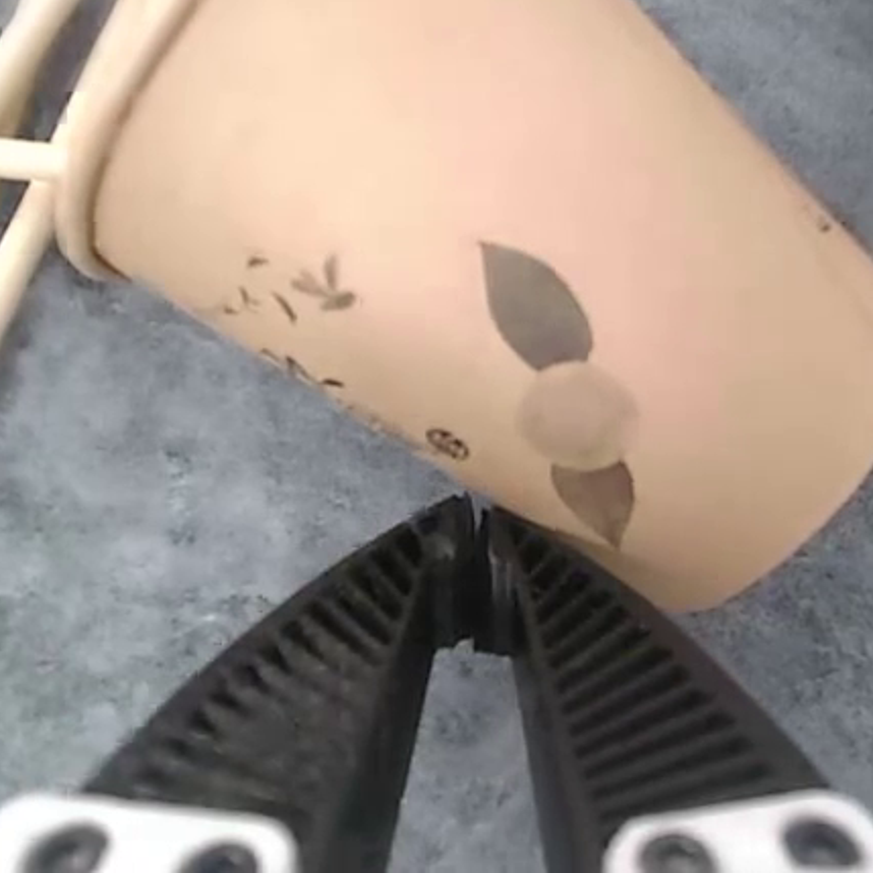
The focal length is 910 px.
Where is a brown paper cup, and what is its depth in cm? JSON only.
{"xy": [412, 159], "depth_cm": 10.1}
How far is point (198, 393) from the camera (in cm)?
14.5
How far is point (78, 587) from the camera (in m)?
0.14
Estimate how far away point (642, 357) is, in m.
0.11
